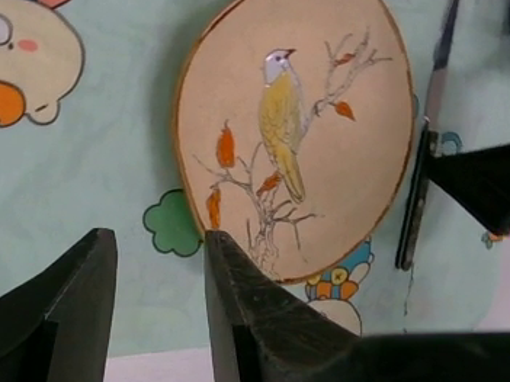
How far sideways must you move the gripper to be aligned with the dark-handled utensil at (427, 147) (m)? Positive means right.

+0.20

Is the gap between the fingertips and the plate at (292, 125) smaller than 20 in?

yep

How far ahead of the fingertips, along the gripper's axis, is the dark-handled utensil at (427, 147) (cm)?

22

